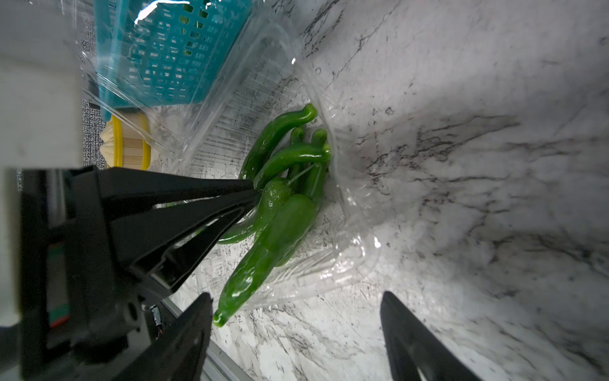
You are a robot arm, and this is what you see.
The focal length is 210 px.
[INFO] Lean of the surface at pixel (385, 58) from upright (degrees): 90
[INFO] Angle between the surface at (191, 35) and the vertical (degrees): 16
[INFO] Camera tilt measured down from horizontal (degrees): 49
